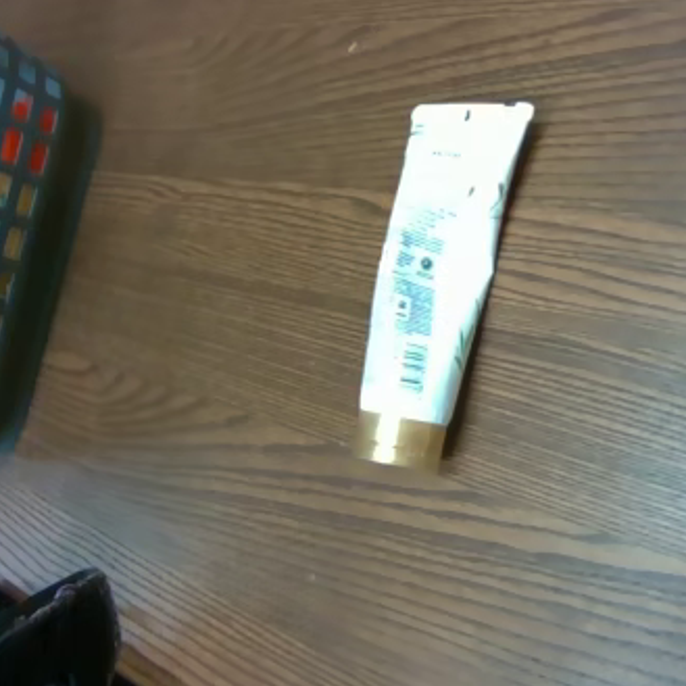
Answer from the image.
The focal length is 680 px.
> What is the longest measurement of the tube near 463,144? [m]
0.210
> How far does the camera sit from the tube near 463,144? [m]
0.384
